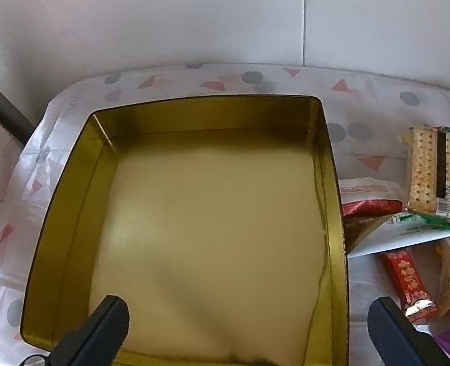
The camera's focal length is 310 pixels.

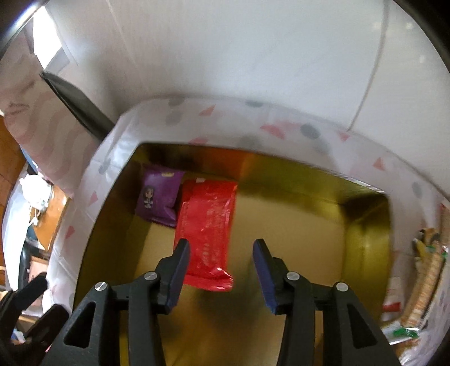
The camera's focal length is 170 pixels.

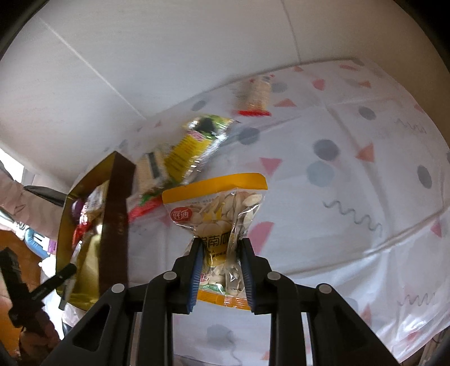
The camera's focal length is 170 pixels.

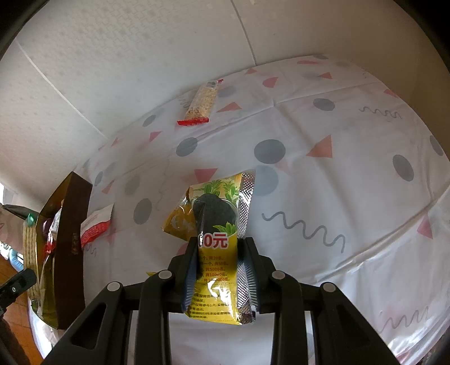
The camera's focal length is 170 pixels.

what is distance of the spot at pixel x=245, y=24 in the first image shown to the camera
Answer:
398 mm.
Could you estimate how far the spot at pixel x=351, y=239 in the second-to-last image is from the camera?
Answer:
124 mm.
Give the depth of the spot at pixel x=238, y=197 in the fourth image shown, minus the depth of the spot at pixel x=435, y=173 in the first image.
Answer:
-111 mm.
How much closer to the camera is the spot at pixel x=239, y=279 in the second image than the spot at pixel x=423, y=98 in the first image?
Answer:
194 mm.
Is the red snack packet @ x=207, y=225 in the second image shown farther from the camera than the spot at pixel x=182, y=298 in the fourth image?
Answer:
Yes.
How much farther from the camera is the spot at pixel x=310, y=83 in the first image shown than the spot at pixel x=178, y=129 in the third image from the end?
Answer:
127 mm.
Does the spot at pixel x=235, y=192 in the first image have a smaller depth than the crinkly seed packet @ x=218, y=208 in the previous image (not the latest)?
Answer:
No.
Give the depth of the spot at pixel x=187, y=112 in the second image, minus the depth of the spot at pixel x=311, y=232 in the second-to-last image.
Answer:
147 mm.
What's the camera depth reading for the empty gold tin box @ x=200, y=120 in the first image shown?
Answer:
357 mm.
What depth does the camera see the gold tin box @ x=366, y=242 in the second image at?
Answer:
146 mm.
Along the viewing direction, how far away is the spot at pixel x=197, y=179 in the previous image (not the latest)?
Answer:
226 mm.
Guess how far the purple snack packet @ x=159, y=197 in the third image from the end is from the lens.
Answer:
196 mm.
